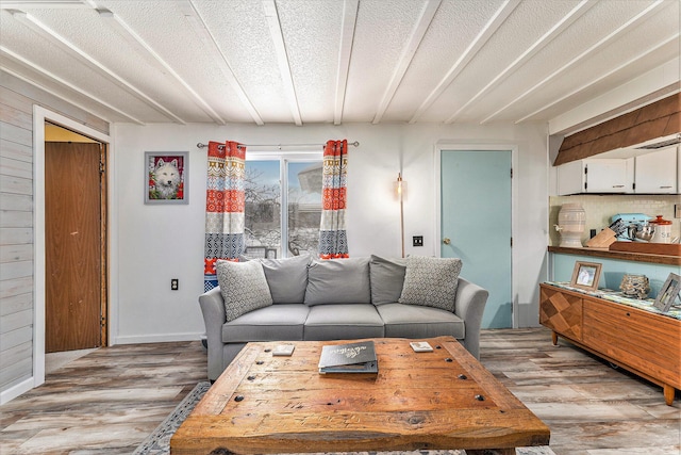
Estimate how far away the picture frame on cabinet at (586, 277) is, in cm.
292.6
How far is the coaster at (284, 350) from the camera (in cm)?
182.9
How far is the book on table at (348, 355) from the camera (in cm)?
163.5
